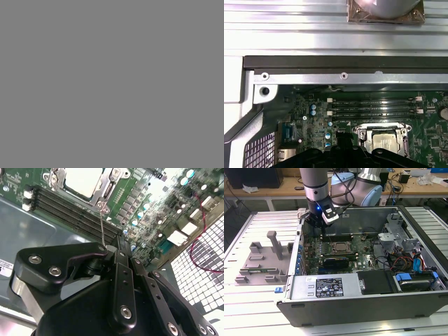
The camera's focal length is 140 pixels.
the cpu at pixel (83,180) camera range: 18cm
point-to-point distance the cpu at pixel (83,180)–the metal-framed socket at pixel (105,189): 3cm
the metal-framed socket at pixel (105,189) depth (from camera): 19cm
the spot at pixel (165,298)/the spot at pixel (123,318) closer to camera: the spot at pixel (123,318)
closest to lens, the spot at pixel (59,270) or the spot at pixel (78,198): the spot at pixel (59,270)
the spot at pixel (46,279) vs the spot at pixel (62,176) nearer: the spot at pixel (46,279)
